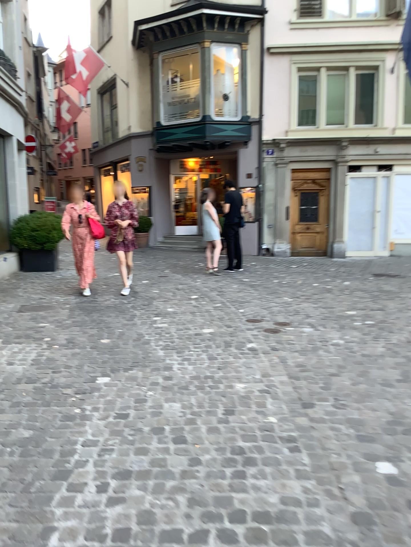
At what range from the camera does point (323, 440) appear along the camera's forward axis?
255cm

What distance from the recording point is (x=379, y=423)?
107 inches

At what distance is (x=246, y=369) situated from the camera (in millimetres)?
3656

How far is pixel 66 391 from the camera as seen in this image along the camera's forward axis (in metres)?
3.18

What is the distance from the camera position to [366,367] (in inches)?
144

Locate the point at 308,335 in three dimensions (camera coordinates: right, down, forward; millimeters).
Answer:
(1050, 690, 4602)

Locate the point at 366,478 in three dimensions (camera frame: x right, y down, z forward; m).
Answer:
(0.78, 1.02, 2.18)

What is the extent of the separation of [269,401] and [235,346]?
4.04 ft

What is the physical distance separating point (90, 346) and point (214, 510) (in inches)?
98.8

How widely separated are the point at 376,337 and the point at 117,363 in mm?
2513

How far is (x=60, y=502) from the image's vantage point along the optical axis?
6.56ft

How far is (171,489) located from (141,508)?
181 millimetres

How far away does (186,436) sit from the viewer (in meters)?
2.59

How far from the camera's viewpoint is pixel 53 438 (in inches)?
100

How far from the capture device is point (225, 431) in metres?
2.65

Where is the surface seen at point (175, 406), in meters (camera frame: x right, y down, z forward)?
(-0.19, 0.91, 2.98)

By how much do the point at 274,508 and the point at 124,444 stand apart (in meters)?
0.90
